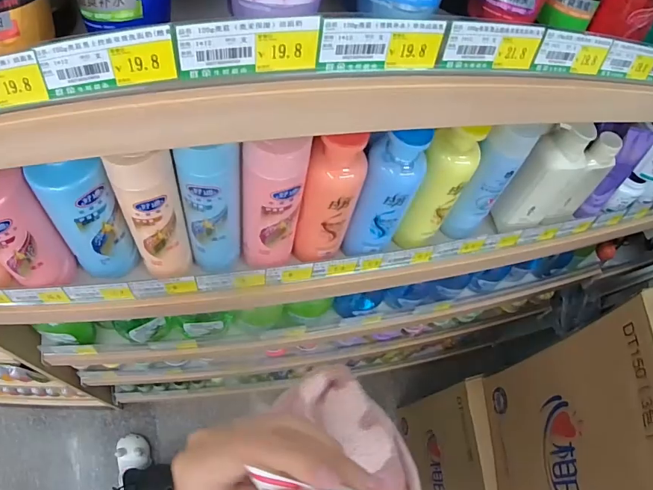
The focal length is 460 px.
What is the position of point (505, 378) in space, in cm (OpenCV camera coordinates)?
(39.1, 29.0, 90.5)

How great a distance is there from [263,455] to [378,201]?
330 mm

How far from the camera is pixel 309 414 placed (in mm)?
292

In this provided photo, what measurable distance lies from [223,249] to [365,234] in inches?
6.29

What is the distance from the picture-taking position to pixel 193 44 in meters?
0.22

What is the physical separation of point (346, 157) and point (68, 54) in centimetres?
26.7

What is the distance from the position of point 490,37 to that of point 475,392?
89.1 centimetres

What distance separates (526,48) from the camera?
27.9cm

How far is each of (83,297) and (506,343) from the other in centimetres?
130.1

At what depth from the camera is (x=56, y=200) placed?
368 millimetres

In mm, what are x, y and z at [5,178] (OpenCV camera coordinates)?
(-289, -55, 337)

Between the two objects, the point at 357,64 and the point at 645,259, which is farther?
the point at 645,259

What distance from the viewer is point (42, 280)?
450 millimetres

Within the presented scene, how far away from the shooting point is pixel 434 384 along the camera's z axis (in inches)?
63.89

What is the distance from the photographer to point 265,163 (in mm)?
373

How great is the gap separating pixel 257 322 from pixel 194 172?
15.78 inches

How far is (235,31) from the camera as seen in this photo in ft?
0.73

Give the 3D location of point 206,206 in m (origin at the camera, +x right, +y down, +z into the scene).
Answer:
(-0.112, -0.035, 0.415)

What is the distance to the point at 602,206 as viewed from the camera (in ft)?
2.13
